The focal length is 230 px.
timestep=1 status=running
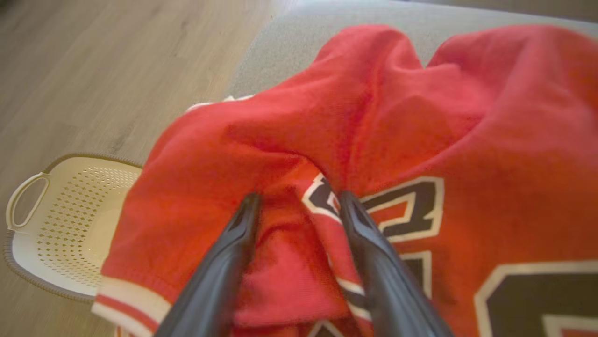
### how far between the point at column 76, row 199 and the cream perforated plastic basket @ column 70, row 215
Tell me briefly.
Straight line: 4.0 cm.

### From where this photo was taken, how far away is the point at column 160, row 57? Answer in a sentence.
That's 78.0 cm.

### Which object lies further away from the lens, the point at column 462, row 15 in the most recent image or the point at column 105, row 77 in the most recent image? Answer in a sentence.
The point at column 105, row 77 in the most recent image lies farther out.

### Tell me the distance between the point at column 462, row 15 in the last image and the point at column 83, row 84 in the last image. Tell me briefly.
Looks like 108.3 cm.

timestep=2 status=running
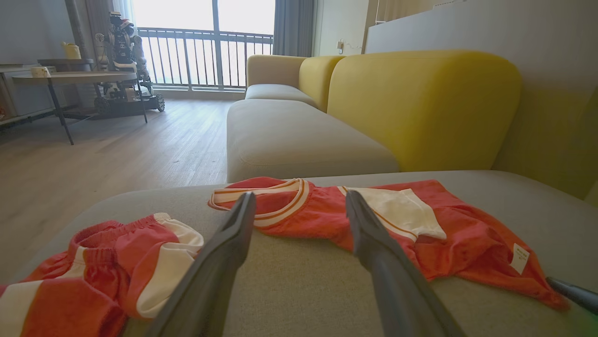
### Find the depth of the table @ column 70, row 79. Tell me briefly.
156.3 cm, roughly.

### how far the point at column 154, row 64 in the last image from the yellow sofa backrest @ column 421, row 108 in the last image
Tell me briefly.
About 406.9 cm, straight-line.

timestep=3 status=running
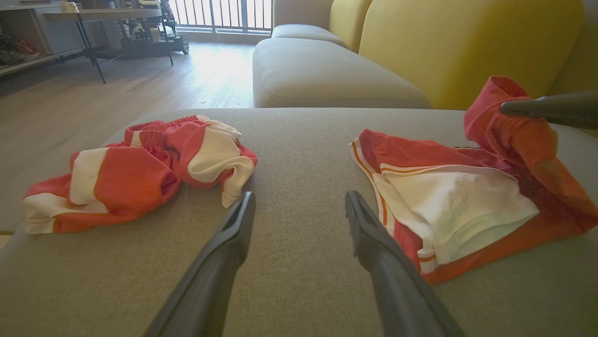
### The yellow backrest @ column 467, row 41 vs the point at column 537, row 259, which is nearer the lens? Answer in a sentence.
The closer one is the point at column 537, row 259.

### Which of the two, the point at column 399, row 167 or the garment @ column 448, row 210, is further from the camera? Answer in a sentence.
The point at column 399, row 167 is further.

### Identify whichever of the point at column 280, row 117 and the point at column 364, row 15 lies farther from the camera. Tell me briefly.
Probably the point at column 364, row 15.

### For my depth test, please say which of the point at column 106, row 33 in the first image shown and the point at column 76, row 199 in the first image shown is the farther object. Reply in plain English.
The point at column 106, row 33 in the first image shown, by depth.

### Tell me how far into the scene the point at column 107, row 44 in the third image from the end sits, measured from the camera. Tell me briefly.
Around 82.7 cm.

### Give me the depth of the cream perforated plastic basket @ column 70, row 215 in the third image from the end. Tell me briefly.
Around 50.7 cm.

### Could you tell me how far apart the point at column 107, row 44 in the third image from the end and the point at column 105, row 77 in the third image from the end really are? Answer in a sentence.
I'd say 17.8 cm.

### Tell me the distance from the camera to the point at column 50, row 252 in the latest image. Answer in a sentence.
It's 19.2 cm away.

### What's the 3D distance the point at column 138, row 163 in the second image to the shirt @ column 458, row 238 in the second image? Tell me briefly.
About 166.8 cm apart.

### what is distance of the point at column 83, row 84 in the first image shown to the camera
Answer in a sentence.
I'd estimate 76.4 cm.

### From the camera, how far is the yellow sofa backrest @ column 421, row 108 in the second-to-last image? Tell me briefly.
Maybe 74.7 cm.

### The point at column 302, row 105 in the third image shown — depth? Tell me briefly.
Roughly 68.1 cm from the viewpoint.

